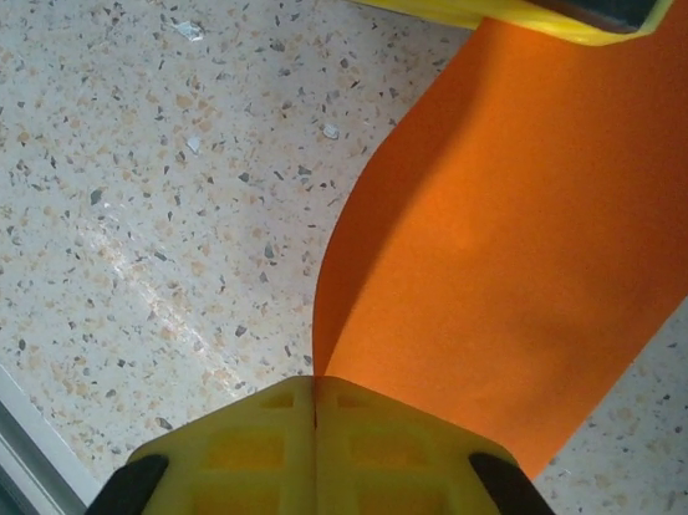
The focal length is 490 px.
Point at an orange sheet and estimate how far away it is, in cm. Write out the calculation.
Position in the image: (519, 240)
Edges: (423, 97), (677, 303)
Size in pixels = √((677 − 423)² + (303 − 97)²) = 327 px
True size ≈ 8.4 cm
Depth = focal length × true size / size in pixels = 490 × 8.4 / 327 = 12.6 cm
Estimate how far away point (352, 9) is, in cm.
14.0
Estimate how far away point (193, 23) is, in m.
0.148
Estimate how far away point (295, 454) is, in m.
0.063
